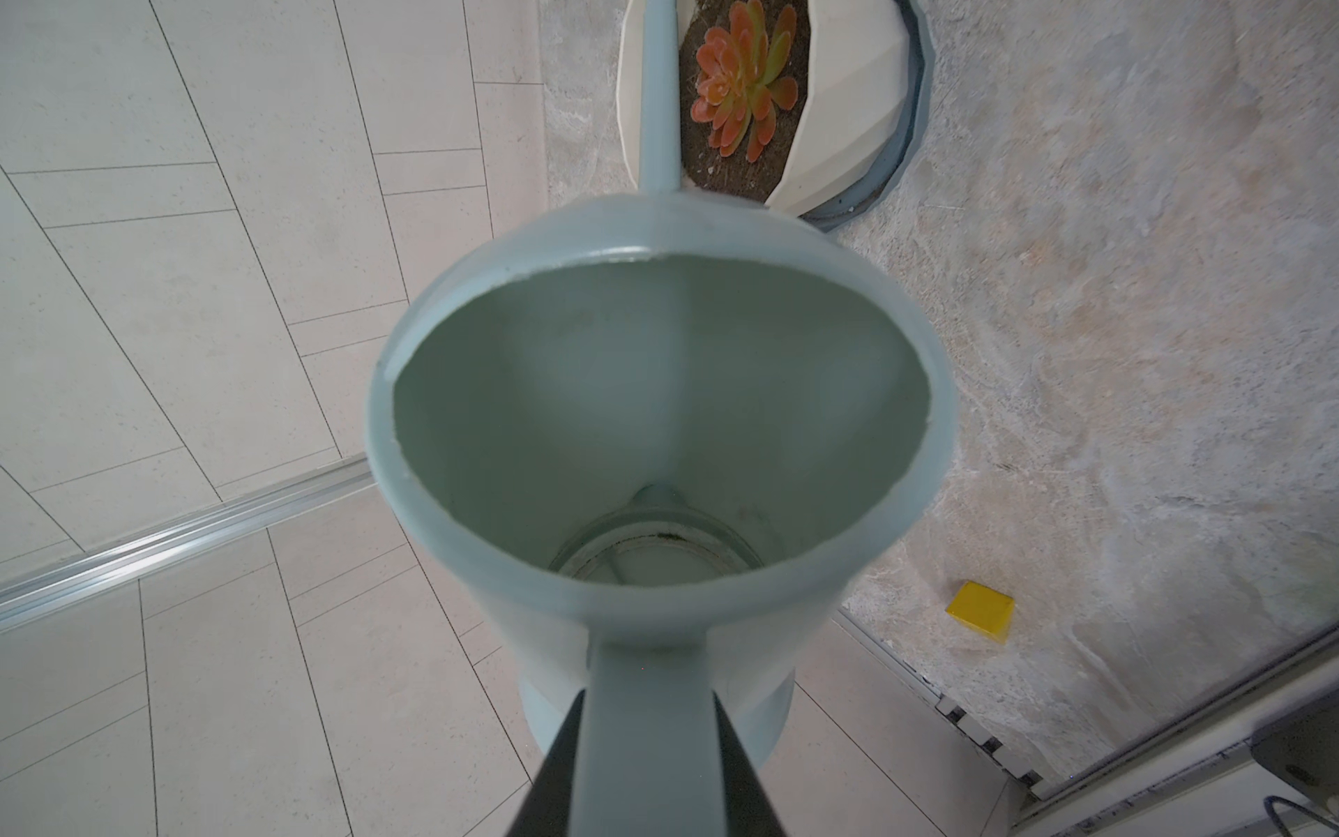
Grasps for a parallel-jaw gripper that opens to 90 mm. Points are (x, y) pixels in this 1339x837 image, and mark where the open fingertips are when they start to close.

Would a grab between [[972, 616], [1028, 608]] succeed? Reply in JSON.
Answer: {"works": true}

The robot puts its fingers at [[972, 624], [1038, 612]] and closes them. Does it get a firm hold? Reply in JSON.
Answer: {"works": true}

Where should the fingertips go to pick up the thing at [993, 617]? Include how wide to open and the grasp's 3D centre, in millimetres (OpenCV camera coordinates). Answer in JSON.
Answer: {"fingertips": [[940, 581], [1034, 631]], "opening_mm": 59, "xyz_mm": [238, 110, 333]}

